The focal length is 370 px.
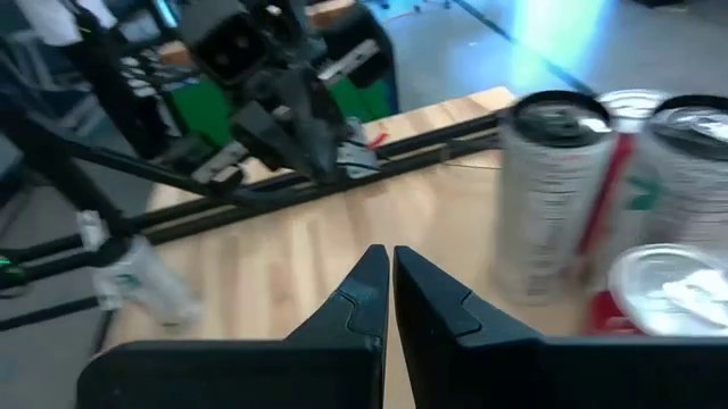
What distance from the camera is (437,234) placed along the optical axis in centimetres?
35.4

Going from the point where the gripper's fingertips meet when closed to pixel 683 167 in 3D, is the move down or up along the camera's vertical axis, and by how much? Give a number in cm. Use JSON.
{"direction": "up", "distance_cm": 3.4}

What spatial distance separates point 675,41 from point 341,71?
305.3 cm

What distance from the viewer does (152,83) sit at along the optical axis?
1556 millimetres

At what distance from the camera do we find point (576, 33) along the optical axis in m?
2.682

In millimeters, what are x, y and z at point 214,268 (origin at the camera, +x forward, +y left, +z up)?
(573, 230, -106)

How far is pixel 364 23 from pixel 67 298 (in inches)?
85.90

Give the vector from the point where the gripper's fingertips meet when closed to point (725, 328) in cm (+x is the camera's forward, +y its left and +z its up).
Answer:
(3.0, -12.8, -3.0)

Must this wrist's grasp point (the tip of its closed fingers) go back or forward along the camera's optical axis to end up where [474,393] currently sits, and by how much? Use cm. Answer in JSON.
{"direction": "back", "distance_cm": 5.9}

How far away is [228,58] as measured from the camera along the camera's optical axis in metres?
0.255

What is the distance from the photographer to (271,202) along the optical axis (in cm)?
63.2

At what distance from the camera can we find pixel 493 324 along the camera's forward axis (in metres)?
0.062

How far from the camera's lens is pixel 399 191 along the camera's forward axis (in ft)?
2.038

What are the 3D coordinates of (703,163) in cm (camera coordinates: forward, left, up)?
(16.1, -15.1, 1.7)

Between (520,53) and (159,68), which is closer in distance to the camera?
(159,68)

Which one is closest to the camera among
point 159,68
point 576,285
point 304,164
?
point 304,164

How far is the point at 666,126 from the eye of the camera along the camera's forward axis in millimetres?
177

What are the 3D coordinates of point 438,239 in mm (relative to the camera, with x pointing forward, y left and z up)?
(349, -72, -36)

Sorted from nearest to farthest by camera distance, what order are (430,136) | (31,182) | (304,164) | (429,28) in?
1. (304,164)
2. (430,136)
3. (31,182)
4. (429,28)

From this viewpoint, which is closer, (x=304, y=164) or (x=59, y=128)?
(x=304, y=164)

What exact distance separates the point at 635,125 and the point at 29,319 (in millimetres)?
2376

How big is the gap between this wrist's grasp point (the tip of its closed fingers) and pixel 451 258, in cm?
23.5

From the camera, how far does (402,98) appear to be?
2.495 metres

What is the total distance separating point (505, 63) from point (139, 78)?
2249 millimetres

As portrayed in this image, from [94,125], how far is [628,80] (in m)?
3.932

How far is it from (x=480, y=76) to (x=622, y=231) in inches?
100.19

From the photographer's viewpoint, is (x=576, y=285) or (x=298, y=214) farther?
(x=298, y=214)
